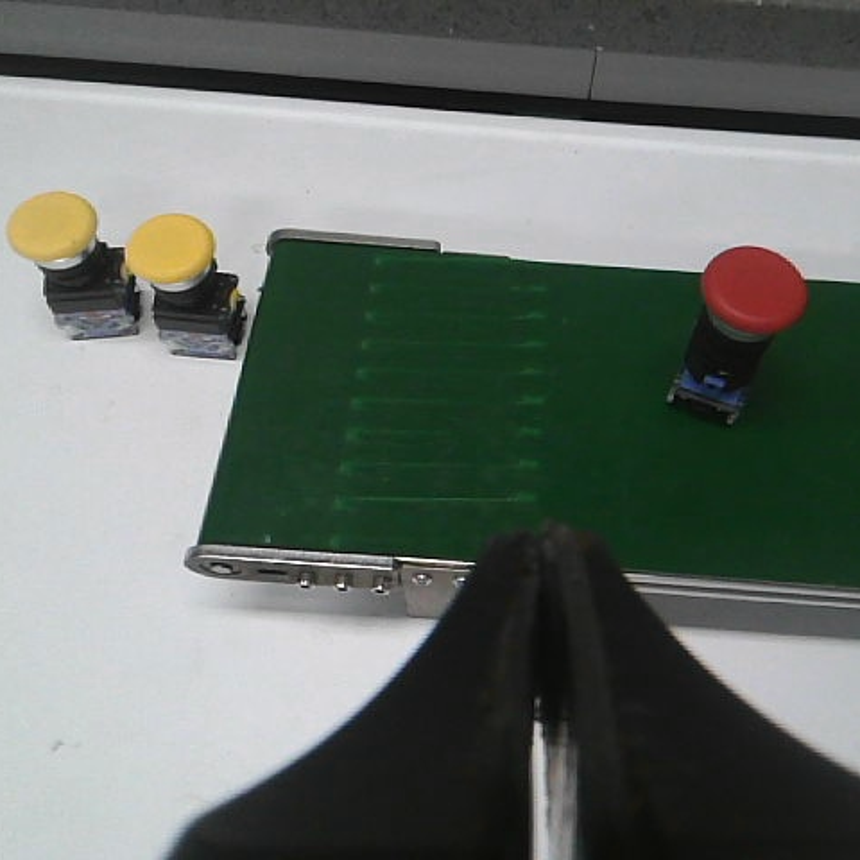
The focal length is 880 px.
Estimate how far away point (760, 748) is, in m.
0.069
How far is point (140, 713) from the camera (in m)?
0.370
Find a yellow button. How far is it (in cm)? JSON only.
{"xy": [51, 224], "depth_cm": 39.5}
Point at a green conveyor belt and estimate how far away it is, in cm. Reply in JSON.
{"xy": [436, 402], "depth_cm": 37.8}
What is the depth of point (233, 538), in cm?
34.0
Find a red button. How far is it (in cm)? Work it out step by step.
Position in the image: (755, 291)
Edges: (708, 267), (801, 314)
Size in the image = √((801 - 708)² + (314 - 267)²) = 104 px
True size ≈ 3.8 cm
Distance = focal length · true size / size in the image = 880 · 3.8 / 104 = 32.2 cm
